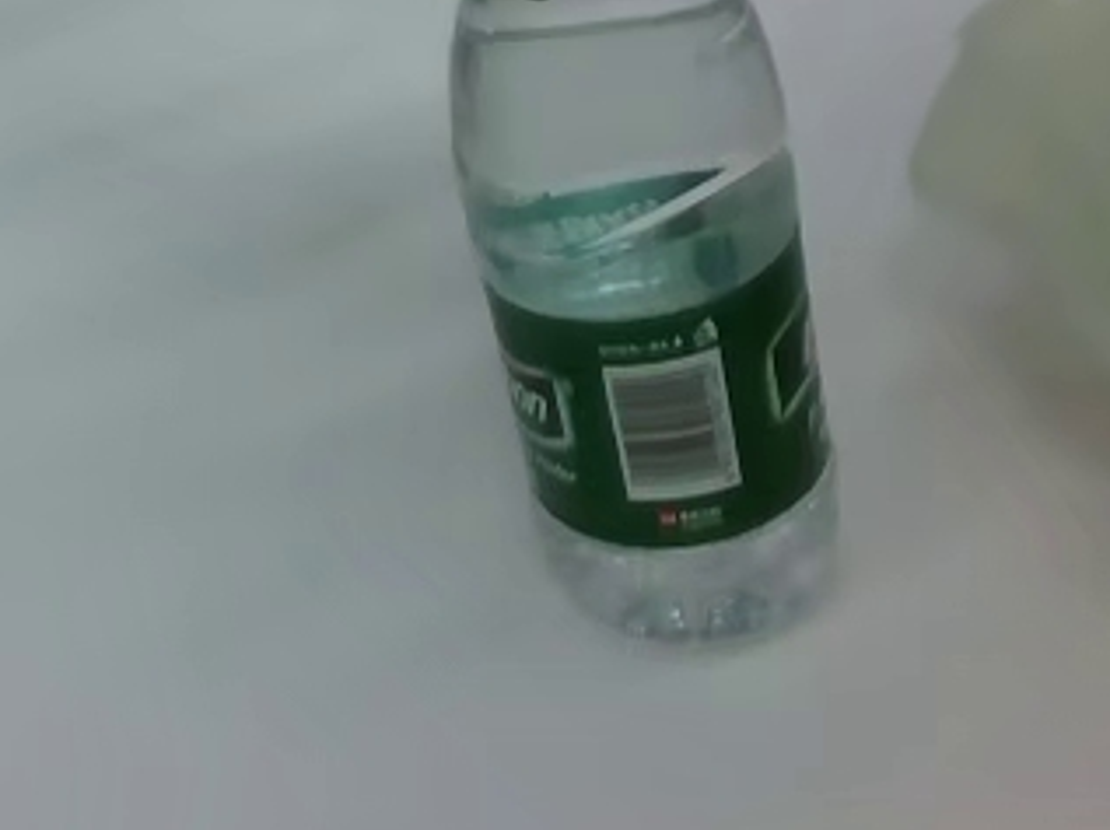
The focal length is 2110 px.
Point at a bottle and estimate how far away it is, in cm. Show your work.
Pixel: (649, 299)
Edge pixels: (463, 202), (784, 146)
Span in pixels = √((784 - 463)² + (202 - 146)²) = 326 px
Actual span ≈ 5.7 cm
Distance = focal length · actual span / span in pixels = 2110 · 5.7 / 326 = 36.9 cm
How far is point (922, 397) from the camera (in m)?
0.466
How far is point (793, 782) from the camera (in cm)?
38.4
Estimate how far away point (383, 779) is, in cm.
40.9
